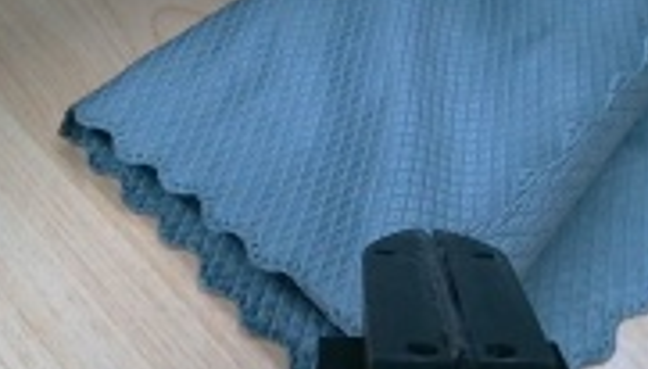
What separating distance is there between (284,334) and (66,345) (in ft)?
0.131

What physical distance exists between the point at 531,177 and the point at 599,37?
0.049 metres

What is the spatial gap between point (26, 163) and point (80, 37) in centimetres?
4.4

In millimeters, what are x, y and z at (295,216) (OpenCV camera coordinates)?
(-5, 7, 151)

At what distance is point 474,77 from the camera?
0.180 meters

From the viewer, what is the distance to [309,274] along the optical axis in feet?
0.455

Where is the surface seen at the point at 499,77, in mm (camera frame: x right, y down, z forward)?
(40, -24, 180)

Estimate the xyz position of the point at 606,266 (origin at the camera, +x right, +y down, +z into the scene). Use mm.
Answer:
(53, 15, 142)

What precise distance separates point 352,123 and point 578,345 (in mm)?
68

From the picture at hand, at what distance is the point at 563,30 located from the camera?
189 millimetres

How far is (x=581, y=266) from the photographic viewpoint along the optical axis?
0.141m

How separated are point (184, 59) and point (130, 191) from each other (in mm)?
36

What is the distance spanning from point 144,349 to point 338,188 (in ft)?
0.160

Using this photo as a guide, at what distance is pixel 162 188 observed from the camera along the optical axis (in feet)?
0.540

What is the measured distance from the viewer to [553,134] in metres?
0.167

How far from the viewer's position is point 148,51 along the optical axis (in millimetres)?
196

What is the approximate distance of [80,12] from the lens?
0.210m

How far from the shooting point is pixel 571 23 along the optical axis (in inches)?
7.52
